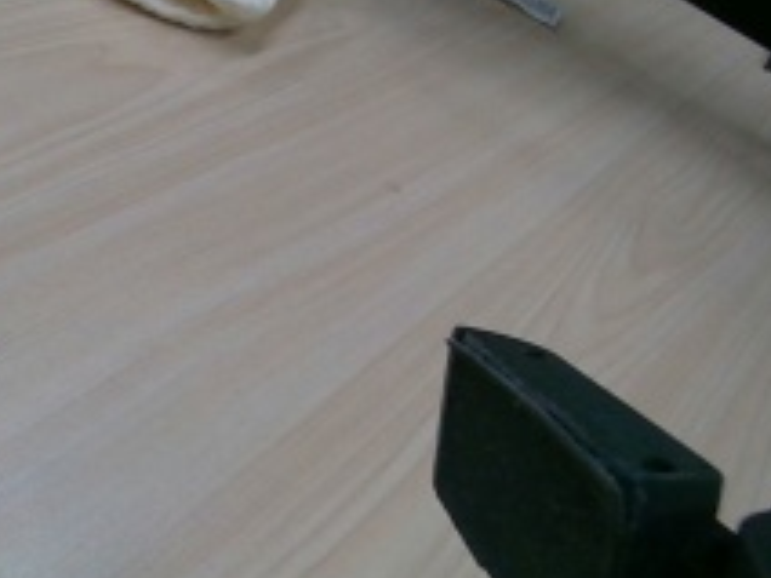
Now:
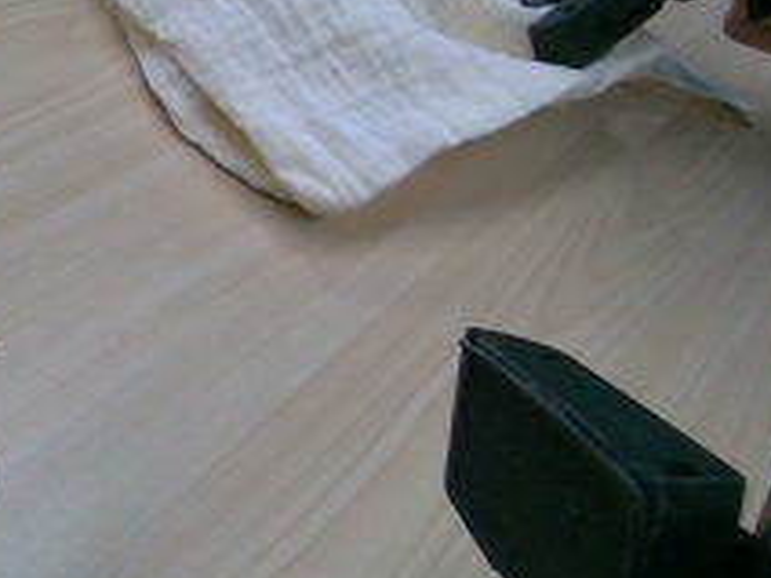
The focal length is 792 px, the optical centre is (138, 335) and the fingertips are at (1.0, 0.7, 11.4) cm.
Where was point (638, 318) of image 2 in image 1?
[641, 357]
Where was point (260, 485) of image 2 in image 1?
[283, 493]
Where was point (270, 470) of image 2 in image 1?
[294, 480]
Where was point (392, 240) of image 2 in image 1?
[414, 268]
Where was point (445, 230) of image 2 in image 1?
[463, 263]
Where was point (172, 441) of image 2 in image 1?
[200, 448]
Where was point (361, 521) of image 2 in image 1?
[380, 532]
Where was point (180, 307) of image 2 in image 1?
[210, 322]
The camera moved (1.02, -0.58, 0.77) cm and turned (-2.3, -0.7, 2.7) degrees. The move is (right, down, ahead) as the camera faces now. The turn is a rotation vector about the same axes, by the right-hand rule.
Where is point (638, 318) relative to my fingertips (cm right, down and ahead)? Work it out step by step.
Match in image 1: (641, 357)
Lens distortion: small
Without the rotation = (641, 357) rotated by (2.3, 0.7, -2.7) degrees = (655, 301)
Disparity in x = 655 - 638 = 17 px
Pixels from centre = 655 - 138 = 517 px
Depth = (focal length · move right - pixels from centre · move ahead) / disparity = (792 · 1.02 - 517 · 0.77) / 17 = (807.84 - 398.09) / 17 = 409.75 / 17 = 24.1 cm
Right of the camera = (x - centre x) · depth / focal length = (638 - 138) · 24.1 / 792 = 15.2 cm
Down from the camera = (y - centre y) · depth / focal length = (318 - 335) · 24.1 / 792 = -0.5 cm
From the fingertips = (right, down, depth) - fingertips = (15.2, -0.5, 24.1) - (1.0, 0.7, 11.4) = (14.2, -1.2, 12.7) cm
Is that point where the fingertips would close? no
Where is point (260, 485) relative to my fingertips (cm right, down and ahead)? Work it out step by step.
Match in image 1: (283, 493)
Lens distortion: small
Without the rotation = (283, 493) rotated by (2.3, 0.7, -2.7) degrees = (298, 453)
Disparity in x = 298 - 260 = 38 px
Pixels from centre = 298 - 138 = 160 px
Depth = (focal length · move right - pixels from centre · move ahead) / disparity = (792 · 1.02 - 160 · 0.77) / 38 = (807.84 - 123.2) / 38 = 684.64 / 38 = 18.0 cm
Right of the camera = (x - centre x) · depth / focal length = (260 - 138) · 18.0 / 792 = 2.8 cm
Down from the camera = (y - centre y) · depth / focal length = (485 - 335) · 18.0 / 792 = 3.4 cm
From the fingertips = (right, down, depth) - fingertips = (2.8, 3.4, 18.0) - (1.0, 0.7, 11.4) = (1.8, 2.7, 6.6) cm
Is that point where the fingertips would close? no
